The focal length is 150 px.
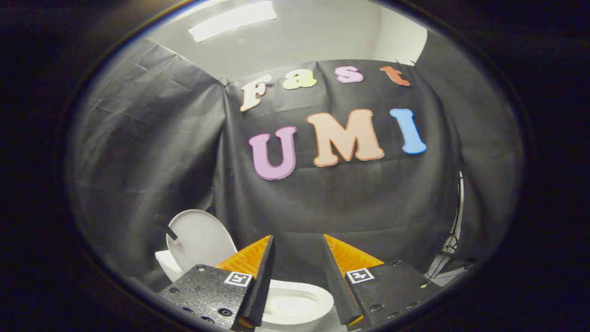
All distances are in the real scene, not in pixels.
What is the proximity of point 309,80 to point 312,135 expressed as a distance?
0.51 m

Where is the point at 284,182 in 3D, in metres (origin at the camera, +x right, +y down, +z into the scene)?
(-0.073, 0.074, 0.711)

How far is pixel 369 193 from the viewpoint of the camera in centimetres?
60.7

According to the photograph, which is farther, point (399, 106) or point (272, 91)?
point (272, 91)

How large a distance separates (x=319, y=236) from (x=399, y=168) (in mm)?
526

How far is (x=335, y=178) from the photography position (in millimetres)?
659

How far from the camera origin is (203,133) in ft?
2.48

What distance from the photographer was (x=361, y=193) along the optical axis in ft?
2.02

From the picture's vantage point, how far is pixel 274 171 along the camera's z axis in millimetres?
738

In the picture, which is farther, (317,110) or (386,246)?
(317,110)

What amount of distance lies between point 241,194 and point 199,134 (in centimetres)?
49.4

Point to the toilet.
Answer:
[295, 305]

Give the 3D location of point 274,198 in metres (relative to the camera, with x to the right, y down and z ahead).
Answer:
(-0.123, 0.165, 0.705)

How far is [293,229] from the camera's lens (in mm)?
648

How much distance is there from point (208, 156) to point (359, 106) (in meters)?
0.93

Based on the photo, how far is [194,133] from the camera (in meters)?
0.70

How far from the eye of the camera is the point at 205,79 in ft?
2.72

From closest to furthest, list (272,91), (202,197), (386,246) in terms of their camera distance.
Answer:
1. (386,246)
2. (202,197)
3. (272,91)

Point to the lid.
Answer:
[201, 239]
